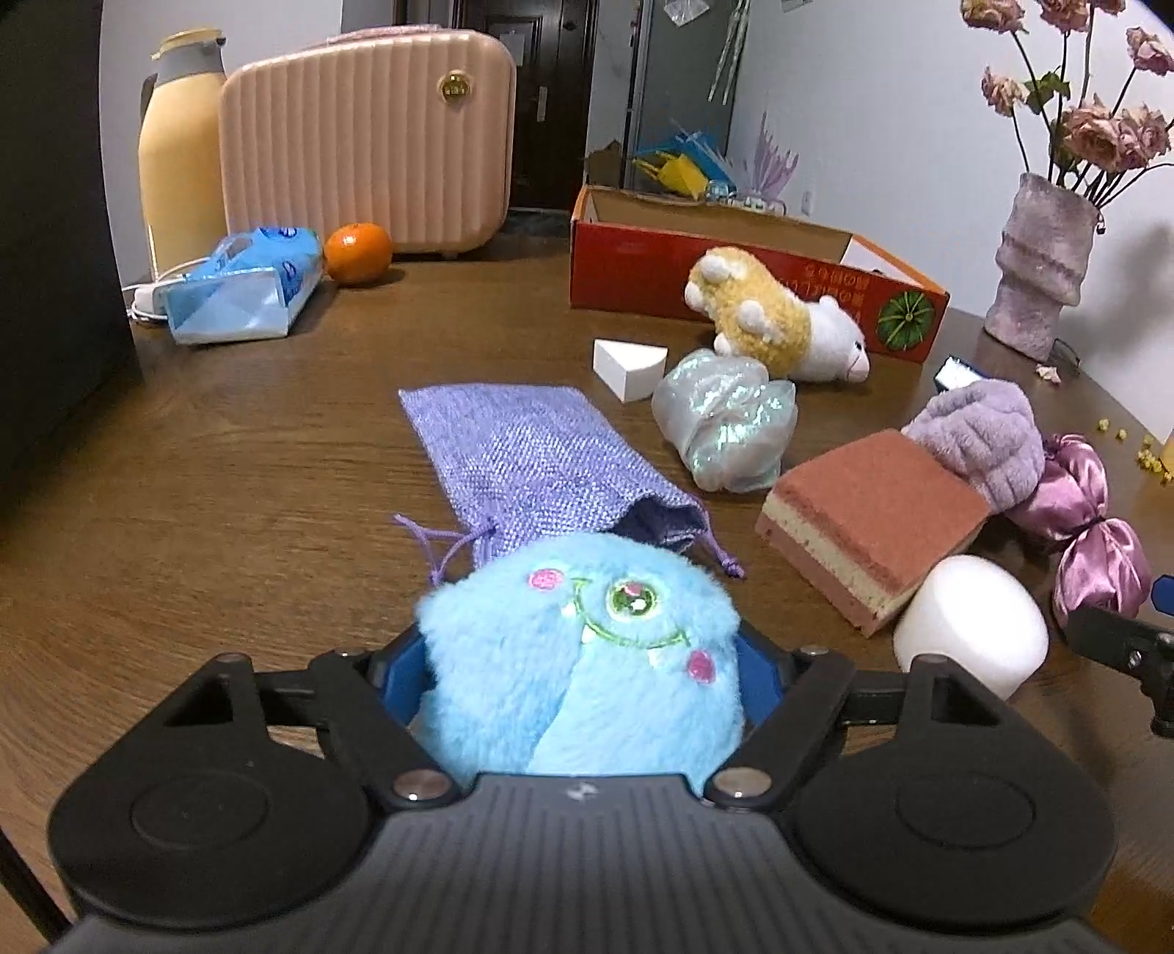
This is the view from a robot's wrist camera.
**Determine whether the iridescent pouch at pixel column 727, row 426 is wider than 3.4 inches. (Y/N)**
N.

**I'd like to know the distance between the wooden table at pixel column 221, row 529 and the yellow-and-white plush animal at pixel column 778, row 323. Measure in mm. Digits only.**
312

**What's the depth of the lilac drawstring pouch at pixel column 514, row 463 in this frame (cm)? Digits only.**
19.4

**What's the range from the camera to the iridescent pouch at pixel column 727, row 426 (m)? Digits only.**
0.225

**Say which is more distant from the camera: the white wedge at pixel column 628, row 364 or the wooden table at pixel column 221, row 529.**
white wedge

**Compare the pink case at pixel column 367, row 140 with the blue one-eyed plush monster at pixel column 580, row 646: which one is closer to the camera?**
blue one-eyed plush monster

